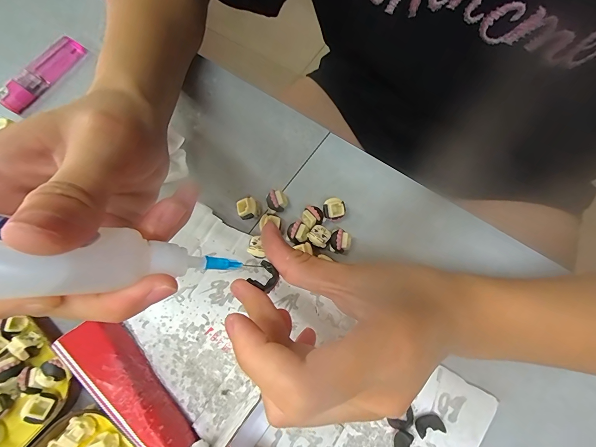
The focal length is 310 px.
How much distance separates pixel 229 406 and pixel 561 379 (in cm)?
20.7

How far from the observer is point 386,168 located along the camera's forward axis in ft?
0.79

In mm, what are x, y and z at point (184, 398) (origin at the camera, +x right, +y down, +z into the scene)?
(-71, 111, 194)

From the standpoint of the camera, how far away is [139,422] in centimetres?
16.7

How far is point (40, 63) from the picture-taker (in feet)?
0.93

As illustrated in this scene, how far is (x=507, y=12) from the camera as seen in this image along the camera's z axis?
206 mm

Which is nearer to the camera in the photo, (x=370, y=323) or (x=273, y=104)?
(x=370, y=323)

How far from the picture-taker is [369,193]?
0.24 meters

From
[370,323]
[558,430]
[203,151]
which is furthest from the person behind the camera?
[203,151]

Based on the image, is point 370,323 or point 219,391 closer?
point 370,323

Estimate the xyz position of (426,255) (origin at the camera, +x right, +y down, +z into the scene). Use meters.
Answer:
(0.095, 0.024, 0.222)

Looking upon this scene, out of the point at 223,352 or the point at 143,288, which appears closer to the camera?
the point at 143,288

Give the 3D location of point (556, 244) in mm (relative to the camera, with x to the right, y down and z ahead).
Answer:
(285, 23, 326)

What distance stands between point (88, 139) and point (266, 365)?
0.10m

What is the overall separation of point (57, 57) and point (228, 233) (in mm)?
235

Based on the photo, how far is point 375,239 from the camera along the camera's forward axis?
0.23 metres

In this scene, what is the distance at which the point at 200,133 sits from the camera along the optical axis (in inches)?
10.31

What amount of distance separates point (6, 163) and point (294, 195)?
0.16 meters

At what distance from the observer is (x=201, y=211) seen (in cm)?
23.0

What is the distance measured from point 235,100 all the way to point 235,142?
0.04 meters

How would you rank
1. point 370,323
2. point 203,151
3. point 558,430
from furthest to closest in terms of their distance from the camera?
point 203,151
point 558,430
point 370,323

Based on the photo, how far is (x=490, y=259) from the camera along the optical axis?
21.0cm
